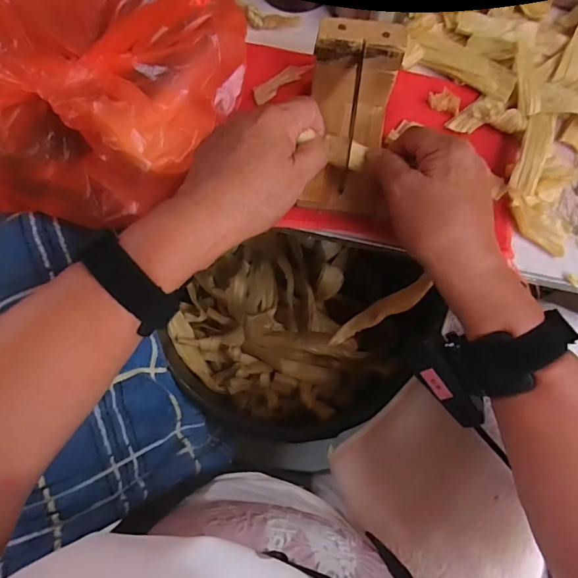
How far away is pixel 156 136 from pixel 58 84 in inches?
2.74

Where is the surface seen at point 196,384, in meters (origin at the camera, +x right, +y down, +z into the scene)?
(-0.107, 0.110, 0.533)

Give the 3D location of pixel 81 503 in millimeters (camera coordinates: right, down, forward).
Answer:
(-162, 168, 362)

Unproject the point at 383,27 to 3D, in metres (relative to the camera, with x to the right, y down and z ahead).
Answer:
(0.063, -0.174, 0.307)

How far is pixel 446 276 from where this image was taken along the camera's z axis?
0.910ft

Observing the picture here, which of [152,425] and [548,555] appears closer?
[548,555]

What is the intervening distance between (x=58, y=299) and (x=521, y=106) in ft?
1.189

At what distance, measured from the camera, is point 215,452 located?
1.490ft

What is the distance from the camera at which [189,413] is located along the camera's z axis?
0.438 meters

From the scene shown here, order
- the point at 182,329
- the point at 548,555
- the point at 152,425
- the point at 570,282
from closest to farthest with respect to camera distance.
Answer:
the point at 548,555
the point at 570,282
the point at 152,425
the point at 182,329

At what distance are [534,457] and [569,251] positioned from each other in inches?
6.66

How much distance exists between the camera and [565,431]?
0.835 feet

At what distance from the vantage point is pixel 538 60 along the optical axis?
14.96 inches

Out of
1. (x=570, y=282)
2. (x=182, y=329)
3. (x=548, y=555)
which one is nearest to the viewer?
(x=548, y=555)

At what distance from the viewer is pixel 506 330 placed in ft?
0.869

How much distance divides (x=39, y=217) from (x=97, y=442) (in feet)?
0.620

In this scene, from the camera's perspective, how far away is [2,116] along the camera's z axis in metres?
0.344

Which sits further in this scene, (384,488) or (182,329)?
(182,329)

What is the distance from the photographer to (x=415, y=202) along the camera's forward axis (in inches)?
11.14

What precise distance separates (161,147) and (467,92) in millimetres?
250

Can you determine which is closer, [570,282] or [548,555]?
[548,555]

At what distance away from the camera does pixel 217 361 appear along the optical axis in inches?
21.95

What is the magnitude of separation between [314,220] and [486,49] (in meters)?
0.205
